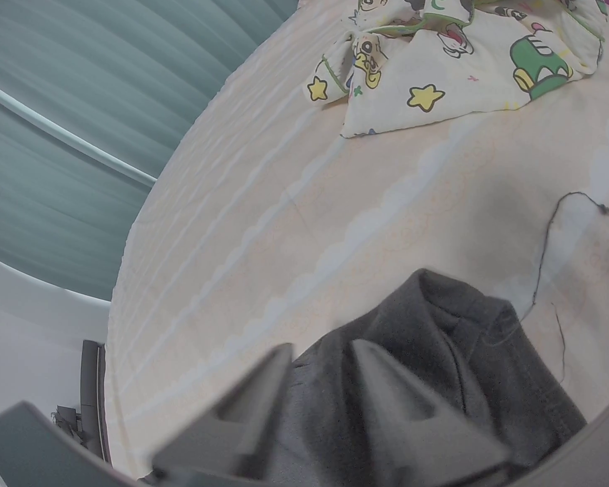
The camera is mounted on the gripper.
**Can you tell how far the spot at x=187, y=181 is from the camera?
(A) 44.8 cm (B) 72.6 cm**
(A)

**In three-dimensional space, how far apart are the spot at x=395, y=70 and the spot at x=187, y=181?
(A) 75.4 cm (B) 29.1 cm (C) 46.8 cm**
(C)

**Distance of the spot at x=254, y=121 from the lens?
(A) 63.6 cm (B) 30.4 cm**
(B)

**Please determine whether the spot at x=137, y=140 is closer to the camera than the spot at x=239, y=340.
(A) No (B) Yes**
(A)

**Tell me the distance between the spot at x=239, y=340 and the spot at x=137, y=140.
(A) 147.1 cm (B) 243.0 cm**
(A)

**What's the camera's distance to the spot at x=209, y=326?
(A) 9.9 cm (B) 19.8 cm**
(B)

